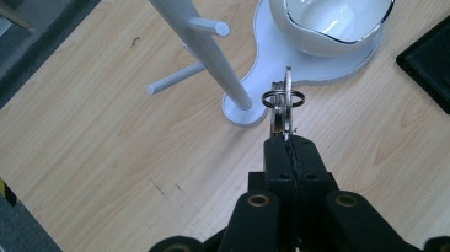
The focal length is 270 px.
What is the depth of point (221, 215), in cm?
33.2
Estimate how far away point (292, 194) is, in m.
0.079
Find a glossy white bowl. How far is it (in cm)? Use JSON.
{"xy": [328, 23], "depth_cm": 34.0}
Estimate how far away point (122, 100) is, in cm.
37.9
